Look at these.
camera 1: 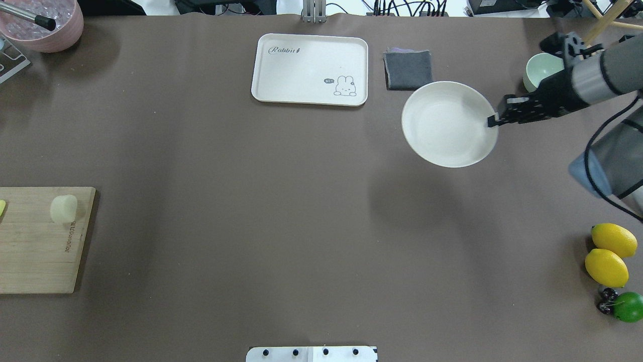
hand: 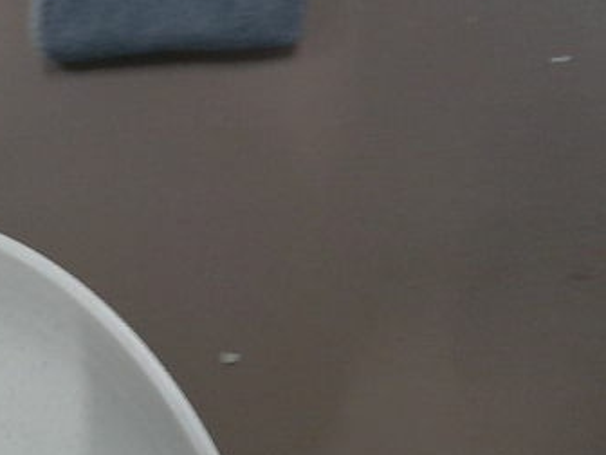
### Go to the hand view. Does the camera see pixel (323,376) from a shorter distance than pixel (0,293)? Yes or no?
no

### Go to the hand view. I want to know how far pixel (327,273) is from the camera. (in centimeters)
approximately 31.6 cm

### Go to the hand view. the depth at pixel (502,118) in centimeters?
approximately 30.6 cm

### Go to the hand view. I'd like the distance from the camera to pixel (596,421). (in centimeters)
approximately 27.9 cm

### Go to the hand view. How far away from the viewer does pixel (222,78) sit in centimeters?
approximately 34.4 cm

